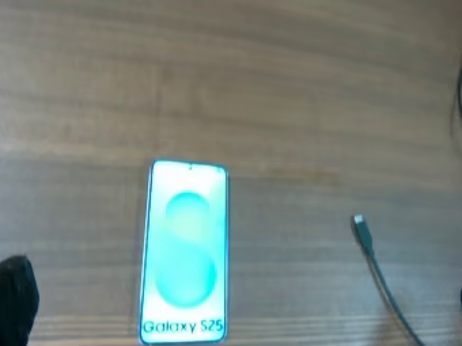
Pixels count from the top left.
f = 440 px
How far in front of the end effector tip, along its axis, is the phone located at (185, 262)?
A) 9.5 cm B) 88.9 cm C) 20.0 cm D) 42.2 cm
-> C) 20.0 cm
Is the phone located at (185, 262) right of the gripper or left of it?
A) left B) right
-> A) left
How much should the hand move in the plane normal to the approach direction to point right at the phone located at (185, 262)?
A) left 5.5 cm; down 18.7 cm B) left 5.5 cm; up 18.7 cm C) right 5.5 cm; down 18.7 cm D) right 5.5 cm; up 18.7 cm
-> A) left 5.5 cm; down 18.7 cm
